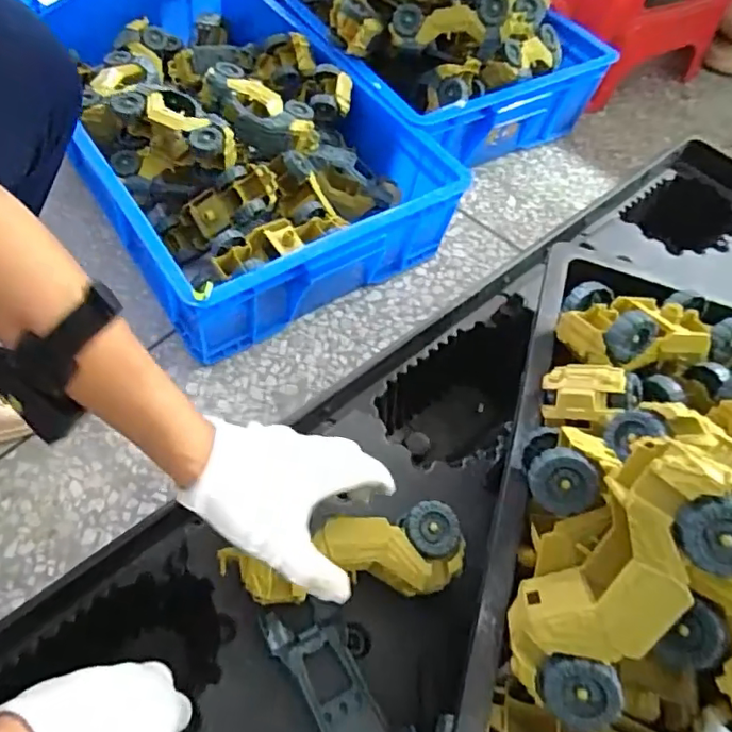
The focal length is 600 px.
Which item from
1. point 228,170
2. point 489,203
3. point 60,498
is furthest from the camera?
point 489,203

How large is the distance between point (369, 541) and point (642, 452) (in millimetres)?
183

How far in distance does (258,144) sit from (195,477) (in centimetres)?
50.8

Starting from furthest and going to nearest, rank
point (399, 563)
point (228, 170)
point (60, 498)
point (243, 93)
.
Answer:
point (243, 93) → point (228, 170) → point (60, 498) → point (399, 563)

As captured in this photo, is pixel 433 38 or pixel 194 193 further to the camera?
pixel 433 38

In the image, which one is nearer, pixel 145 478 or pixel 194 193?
pixel 145 478

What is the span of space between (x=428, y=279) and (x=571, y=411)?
38.0 cm

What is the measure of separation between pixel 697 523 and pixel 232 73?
700mm

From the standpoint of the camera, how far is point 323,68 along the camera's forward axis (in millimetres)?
762

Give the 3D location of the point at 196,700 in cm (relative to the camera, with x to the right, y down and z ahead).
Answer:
(-11.8, 22.6, 41.3)

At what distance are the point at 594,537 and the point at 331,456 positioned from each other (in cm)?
16.5

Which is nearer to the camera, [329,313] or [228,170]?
[228,170]

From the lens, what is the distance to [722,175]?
827mm

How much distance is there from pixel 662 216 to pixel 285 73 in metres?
0.547

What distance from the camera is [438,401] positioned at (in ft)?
2.269

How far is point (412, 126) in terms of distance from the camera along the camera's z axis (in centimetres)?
75.7

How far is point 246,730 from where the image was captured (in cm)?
41.8

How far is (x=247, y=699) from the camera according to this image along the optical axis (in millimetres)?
428

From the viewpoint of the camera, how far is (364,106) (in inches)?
30.61

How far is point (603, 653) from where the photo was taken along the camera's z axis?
0.345 meters

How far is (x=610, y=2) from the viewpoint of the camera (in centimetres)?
92.9

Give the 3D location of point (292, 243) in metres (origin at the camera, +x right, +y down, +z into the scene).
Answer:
(-0.083, -0.136, 0.639)

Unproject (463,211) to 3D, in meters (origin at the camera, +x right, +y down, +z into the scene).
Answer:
(0.134, -0.225, 0.865)
